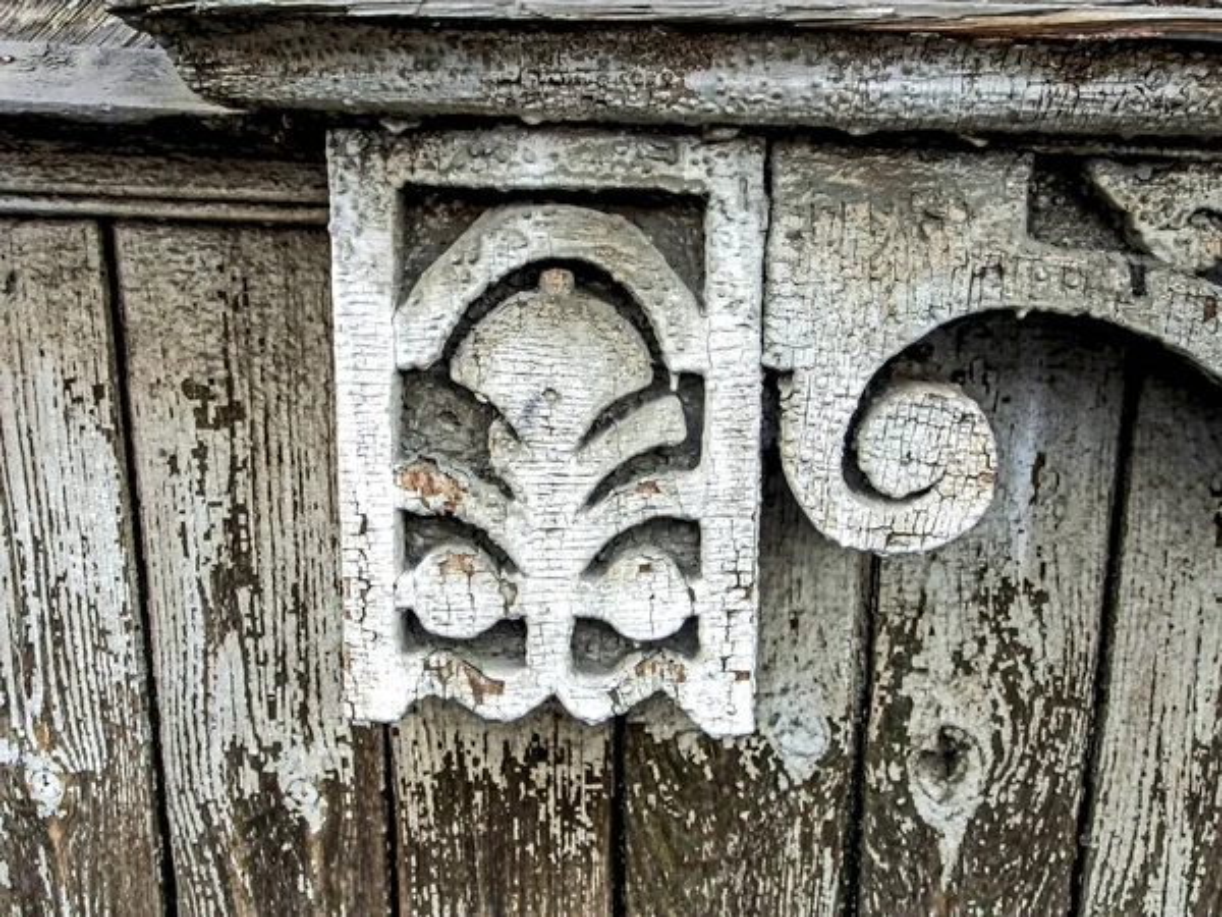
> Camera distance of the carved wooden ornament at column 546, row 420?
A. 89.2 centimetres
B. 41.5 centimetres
A
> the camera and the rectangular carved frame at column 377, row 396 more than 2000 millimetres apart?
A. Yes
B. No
B
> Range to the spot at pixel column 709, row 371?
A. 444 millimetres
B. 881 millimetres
B
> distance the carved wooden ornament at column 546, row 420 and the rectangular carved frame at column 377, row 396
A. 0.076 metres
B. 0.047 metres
A
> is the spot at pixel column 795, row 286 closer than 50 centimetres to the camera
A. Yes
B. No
B
